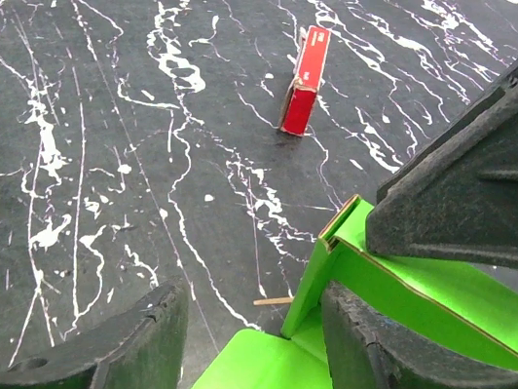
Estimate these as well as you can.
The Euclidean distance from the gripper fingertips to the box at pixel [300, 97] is 14.5 centimetres.
